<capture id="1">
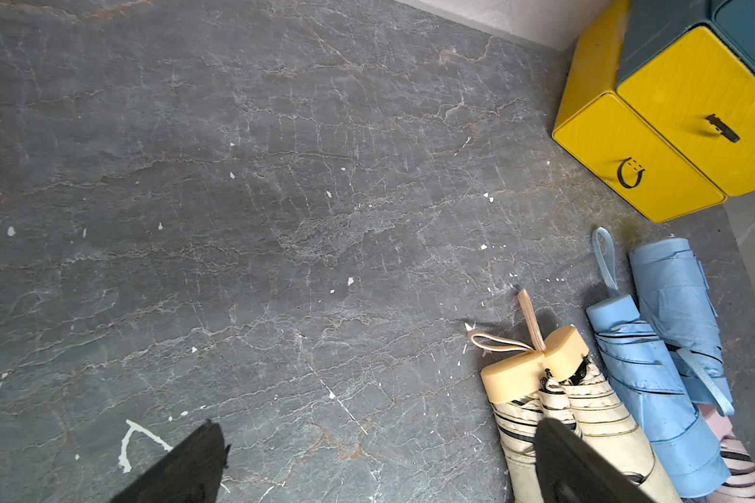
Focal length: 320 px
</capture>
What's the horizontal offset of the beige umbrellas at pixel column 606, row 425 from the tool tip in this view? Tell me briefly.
Probably 18.1 centimetres to the right.

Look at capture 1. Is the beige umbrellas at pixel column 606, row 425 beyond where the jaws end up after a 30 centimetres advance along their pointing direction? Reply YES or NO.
NO

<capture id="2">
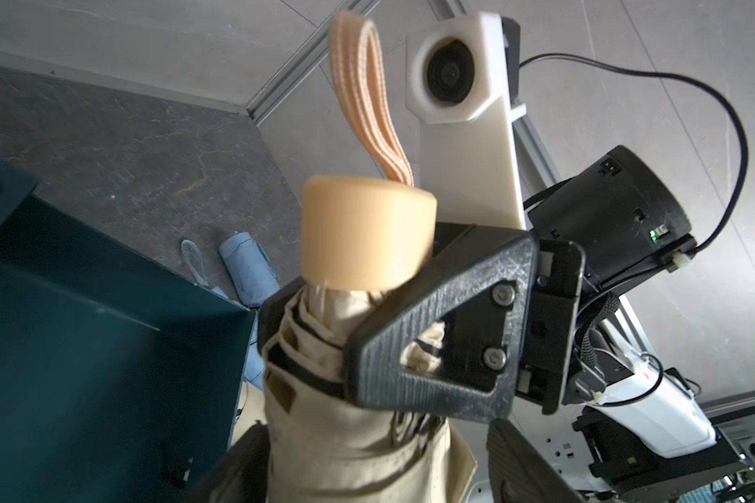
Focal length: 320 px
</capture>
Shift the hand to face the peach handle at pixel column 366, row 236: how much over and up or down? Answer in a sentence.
The offset is 0.3 centimetres to the left and 6.1 centimetres up.

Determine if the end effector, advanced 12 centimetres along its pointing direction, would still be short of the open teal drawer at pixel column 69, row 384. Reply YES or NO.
NO

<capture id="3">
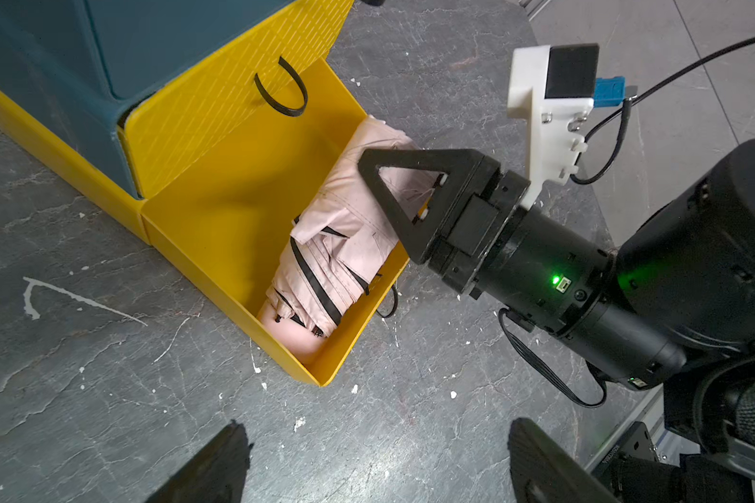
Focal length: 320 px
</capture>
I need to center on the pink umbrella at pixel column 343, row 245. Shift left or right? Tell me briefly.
Left, judging by the image.

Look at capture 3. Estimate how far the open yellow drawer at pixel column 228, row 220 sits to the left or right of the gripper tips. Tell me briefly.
12.2 centimetres to the left or so.

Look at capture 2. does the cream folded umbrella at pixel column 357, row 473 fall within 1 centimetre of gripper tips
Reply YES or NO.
NO

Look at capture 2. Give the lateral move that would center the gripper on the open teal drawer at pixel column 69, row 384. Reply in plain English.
Roughly 17.3 centimetres to the left for the open teal drawer at pixel column 69, row 384.

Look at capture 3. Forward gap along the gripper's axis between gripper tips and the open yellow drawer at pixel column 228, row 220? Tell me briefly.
Close to 18.5 centimetres.

